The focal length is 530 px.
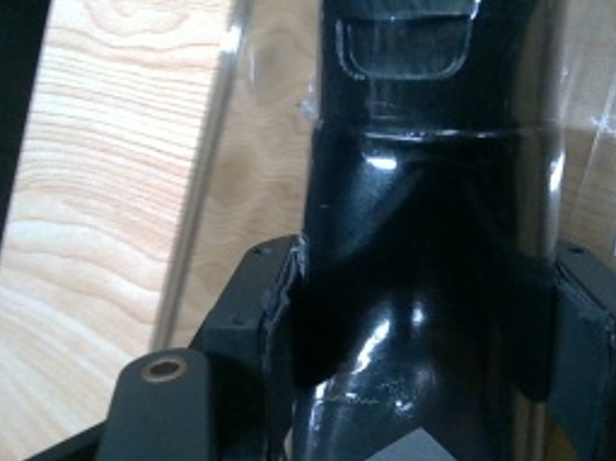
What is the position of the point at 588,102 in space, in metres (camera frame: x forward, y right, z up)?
(0.125, 0.070, 0.032)

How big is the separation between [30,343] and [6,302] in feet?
0.104

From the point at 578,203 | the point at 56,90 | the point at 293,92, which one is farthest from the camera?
the point at 56,90

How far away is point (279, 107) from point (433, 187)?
12.5cm

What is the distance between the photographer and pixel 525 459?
0.076 metres

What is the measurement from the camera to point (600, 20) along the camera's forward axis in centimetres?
12.4

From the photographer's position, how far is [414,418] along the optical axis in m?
0.074

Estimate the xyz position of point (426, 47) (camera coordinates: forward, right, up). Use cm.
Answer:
(7.1, 1.6, 2.5)

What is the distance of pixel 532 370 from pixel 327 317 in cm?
3.3

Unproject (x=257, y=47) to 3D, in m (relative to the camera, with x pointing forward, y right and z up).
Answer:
(0.196, -0.018, 0.067)

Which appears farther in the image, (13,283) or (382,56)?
(13,283)

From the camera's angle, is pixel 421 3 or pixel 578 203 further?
pixel 578 203

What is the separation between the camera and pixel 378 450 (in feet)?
0.247

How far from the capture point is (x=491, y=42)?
0.230 ft

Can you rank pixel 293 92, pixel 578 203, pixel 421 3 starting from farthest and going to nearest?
pixel 293 92
pixel 578 203
pixel 421 3

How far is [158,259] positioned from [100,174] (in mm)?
57

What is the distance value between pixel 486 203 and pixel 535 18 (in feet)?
0.089

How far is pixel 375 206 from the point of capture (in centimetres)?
7.5

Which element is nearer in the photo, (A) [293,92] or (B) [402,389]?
(B) [402,389]

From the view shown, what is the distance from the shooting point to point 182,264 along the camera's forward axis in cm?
21.4

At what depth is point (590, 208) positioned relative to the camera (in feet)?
0.404

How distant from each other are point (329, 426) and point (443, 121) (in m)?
0.048

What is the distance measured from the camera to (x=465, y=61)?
0.232ft
